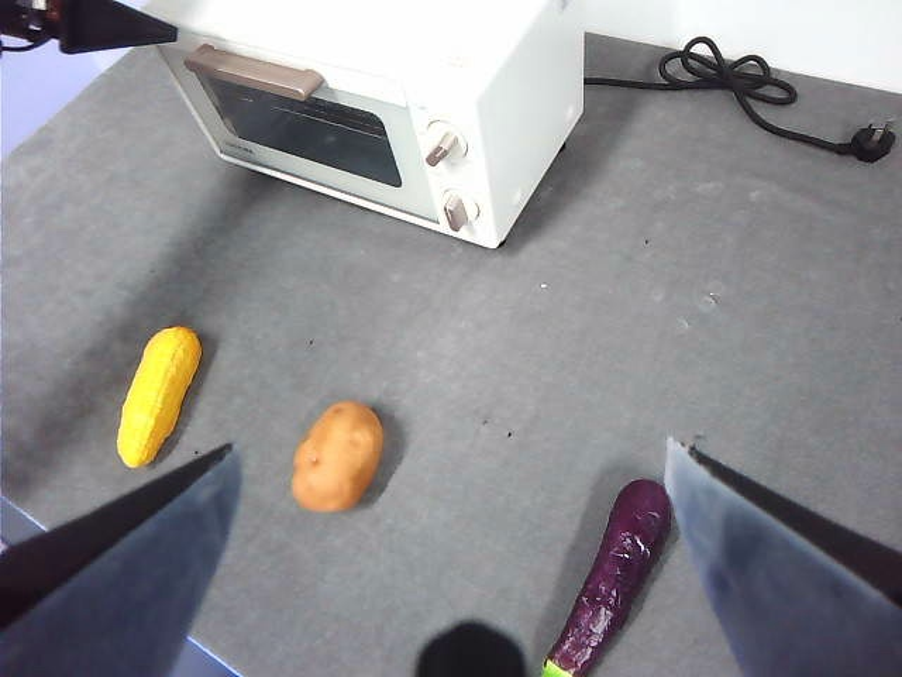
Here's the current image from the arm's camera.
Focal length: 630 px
(1) Sweeping the potato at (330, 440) farther from the eggplant: fingers go on which side of the potato, left or right, in the camera view?
Solution: right
(2) Is the gripper's horizontal pixel coordinate larger or smaller than the potato's, when x is measured from the right edge of the camera image?
Solution: smaller
(3) For a grab at the centre of this view, which way would the grab be too far relative to the eggplant, left or right?
Solution: left
(4) If the arm drove the camera straight at either of the eggplant or the potato at the same speed, which would leave less time to stop before impact?
Solution: the eggplant
